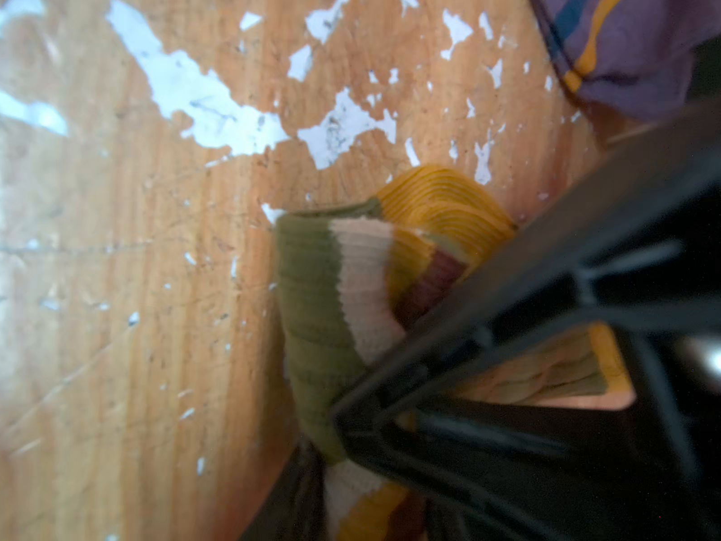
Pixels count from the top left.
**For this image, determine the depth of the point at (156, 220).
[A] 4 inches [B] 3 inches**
B

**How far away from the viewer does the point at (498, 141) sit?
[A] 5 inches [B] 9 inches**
A

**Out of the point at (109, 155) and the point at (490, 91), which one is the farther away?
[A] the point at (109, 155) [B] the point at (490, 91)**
B

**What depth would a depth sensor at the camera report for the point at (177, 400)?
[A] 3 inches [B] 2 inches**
A

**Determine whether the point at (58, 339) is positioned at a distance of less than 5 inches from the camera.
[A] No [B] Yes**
B

